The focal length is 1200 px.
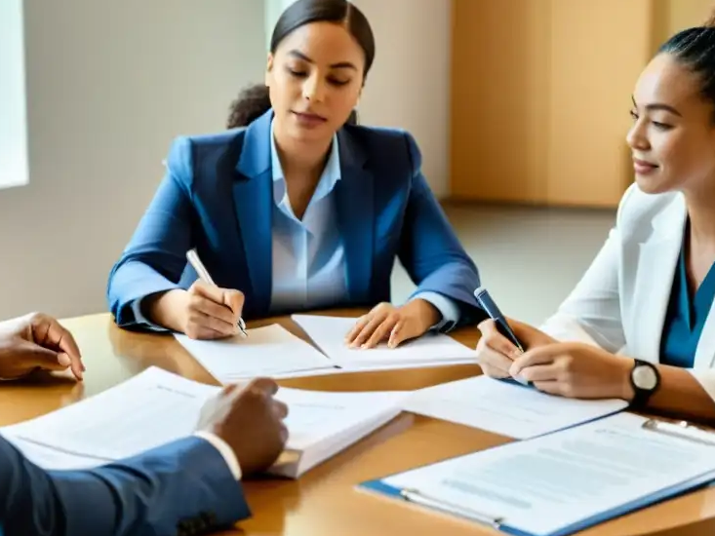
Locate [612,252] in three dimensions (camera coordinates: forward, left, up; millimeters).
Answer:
(2195, -462, 28)

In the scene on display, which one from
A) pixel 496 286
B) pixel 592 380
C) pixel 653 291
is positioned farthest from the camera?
pixel 496 286

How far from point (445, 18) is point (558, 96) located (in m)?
0.76

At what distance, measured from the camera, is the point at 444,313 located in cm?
215

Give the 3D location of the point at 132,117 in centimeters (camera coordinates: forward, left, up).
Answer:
(421, 80, 53)

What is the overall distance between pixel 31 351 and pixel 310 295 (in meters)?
0.73

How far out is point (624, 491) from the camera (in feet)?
4.41

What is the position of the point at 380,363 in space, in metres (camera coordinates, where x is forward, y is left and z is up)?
(1.91, -0.04, -0.15)

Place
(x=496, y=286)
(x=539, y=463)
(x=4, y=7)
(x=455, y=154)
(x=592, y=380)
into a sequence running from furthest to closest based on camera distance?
1. (x=455, y=154)
2. (x=496, y=286)
3. (x=4, y=7)
4. (x=592, y=380)
5. (x=539, y=463)

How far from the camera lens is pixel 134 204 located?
14.0ft

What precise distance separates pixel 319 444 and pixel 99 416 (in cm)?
31

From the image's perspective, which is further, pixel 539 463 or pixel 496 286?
pixel 496 286

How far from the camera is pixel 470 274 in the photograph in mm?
2326

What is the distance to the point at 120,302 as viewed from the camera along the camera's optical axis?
211 centimetres

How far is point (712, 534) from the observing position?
4.29 feet

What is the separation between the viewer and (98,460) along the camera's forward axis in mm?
1383

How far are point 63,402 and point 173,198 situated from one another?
2.48ft

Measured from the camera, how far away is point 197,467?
1.25 metres

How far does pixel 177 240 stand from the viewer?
2.33 meters

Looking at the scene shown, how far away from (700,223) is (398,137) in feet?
2.31

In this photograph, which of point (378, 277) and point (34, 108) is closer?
point (378, 277)

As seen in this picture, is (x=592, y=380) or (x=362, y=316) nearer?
(x=592, y=380)

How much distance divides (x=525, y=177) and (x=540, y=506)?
5.40 m
